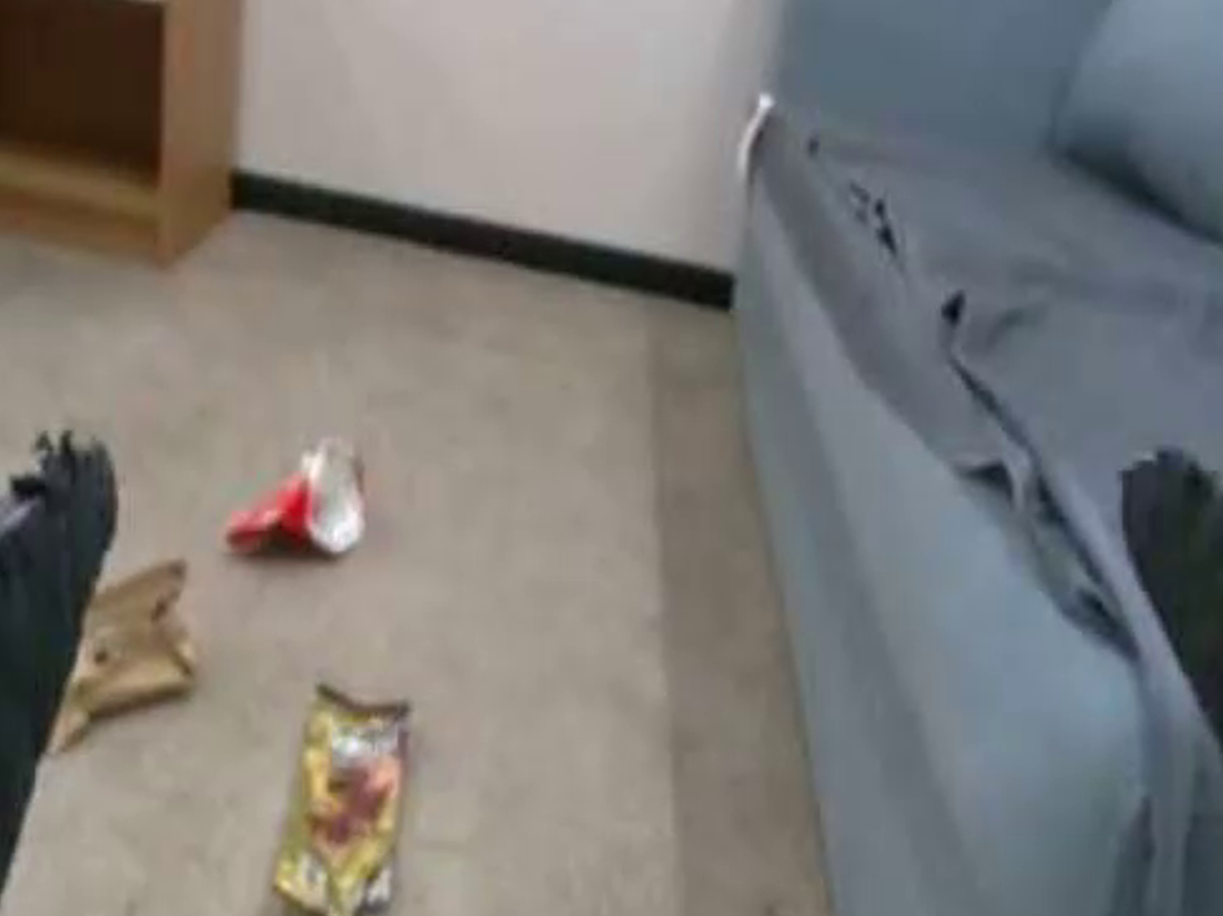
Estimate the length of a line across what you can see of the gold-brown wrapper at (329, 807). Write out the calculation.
Real span: about 7.5 cm
Endpoints: (291, 799), (397, 821)
Span in pixels = sqrt((397 - 291)^2 + (821 - 799)^2) = 108 px
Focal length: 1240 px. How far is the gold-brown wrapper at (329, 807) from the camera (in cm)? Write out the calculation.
Distance from the camera = focal length * real span / span in pixels = 1240 * 7.5 / 108 = 86.1 cm
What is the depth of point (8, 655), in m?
0.09
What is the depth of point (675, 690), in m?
1.07
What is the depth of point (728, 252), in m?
1.97
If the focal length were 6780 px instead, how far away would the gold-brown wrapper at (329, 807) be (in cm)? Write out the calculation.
Distance from the camera = focal length * real span / span in pixels = 6780 * 7.5 / 108 = 470.8 cm
